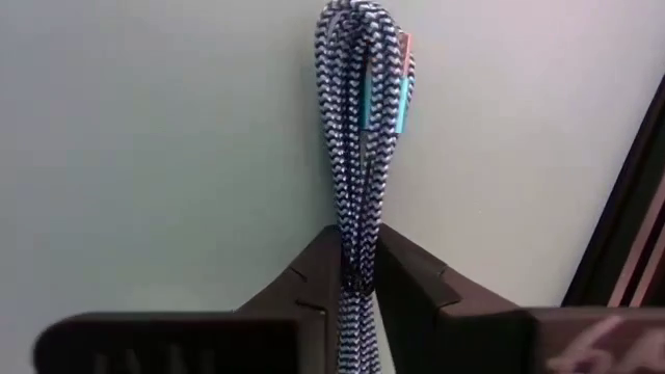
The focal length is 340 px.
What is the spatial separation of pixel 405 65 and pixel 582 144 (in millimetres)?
94

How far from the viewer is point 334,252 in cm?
8.3

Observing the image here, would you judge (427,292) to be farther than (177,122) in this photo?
No

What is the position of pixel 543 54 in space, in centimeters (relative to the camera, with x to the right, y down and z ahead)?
(7.7, -4.7, 12.1)

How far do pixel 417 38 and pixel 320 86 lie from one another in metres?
0.040

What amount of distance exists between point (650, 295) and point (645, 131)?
0.068 metres

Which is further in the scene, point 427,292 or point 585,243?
point 585,243

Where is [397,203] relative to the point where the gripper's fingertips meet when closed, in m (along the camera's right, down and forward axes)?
(0.012, -0.012, 0.003)

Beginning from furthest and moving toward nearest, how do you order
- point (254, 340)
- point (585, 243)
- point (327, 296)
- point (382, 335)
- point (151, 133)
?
point (585, 243) > point (382, 335) > point (151, 133) > point (327, 296) > point (254, 340)

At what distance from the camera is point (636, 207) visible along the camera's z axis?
0.139 metres

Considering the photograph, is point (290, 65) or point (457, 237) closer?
point (290, 65)

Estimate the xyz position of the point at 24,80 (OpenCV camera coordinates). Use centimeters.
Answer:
(-7.0, -2.4, 7.7)

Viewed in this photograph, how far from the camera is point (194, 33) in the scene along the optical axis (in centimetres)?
8.6

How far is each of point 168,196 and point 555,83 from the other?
138mm

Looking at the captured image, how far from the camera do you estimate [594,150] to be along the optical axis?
13.6cm

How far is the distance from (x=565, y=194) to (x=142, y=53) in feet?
0.508

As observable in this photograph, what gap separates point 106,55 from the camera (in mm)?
81

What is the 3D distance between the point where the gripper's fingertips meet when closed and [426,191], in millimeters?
28

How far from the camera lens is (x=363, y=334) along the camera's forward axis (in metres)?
0.100

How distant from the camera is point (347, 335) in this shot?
0.325 ft

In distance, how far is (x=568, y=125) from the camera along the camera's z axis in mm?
130

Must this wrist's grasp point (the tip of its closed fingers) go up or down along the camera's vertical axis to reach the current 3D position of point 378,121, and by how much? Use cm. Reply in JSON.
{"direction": "up", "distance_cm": 3.5}

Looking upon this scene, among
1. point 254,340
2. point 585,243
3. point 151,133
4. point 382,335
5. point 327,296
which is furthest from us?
point 585,243

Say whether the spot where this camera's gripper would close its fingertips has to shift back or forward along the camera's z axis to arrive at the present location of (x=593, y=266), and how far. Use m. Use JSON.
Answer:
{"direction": "forward", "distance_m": 0.032}

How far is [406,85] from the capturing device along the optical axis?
0.294ft

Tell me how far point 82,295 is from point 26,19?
0.221ft

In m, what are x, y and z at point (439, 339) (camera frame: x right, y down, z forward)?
(0.020, 0.028, 0.061)
